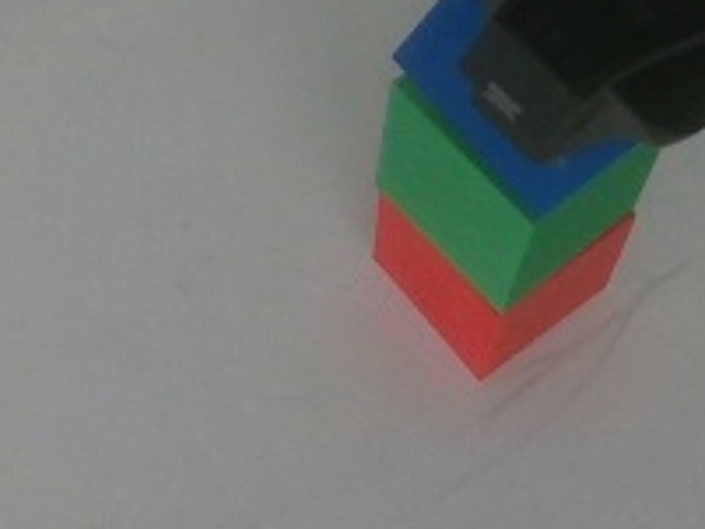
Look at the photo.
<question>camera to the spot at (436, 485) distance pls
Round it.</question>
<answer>45 centimeters</answer>
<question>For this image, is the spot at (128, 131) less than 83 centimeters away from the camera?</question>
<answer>yep</answer>
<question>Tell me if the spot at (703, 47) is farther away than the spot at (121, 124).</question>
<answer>nope</answer>
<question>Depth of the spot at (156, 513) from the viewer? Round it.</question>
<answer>44 centimeters</answer>
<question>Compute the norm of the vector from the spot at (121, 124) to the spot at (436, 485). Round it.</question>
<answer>15 centimeters</answer>
